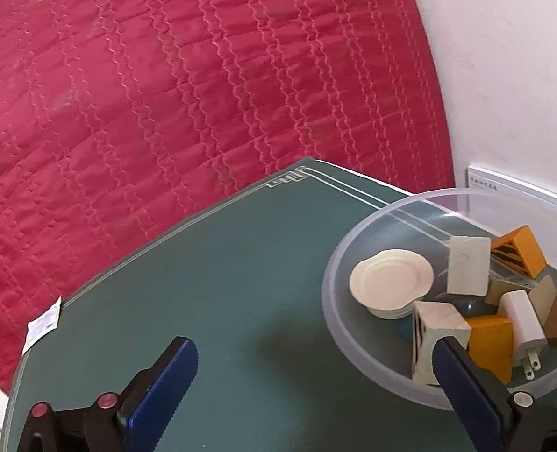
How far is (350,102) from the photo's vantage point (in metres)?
0.64

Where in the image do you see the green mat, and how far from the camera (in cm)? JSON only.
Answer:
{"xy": [222, 300], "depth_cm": 30.2}

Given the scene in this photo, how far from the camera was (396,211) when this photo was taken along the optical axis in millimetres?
270

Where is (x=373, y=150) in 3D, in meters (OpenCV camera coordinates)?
(0.235, -0.198, 0.691)

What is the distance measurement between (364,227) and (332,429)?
176 mm

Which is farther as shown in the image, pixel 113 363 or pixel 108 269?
pixel 108 269

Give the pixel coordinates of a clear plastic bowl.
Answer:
(339,263)

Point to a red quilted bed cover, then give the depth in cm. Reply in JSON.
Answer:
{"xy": [175, 90], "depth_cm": 51.0}

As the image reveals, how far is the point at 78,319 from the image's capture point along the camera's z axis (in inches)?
15.90

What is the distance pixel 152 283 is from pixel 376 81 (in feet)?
2.19

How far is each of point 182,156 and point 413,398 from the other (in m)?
0.57

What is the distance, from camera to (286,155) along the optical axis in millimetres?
633

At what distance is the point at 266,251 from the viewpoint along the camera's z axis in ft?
1.16

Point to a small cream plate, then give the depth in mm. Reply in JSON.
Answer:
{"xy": [392, 277], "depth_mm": 206}

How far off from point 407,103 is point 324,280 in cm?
67.6

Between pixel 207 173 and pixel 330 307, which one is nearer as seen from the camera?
pixel 330 307

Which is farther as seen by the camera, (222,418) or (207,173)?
(207,173)

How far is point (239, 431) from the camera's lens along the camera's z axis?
16.5 cm

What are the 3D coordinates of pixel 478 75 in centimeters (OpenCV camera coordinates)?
(52.6, -43.9, 57.6)

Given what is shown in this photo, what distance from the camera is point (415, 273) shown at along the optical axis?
0.20m

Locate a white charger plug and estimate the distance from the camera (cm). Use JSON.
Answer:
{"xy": [525, 328], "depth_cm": 11.4}

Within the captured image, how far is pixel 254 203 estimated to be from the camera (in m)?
0.50

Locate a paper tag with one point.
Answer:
[42, 328]
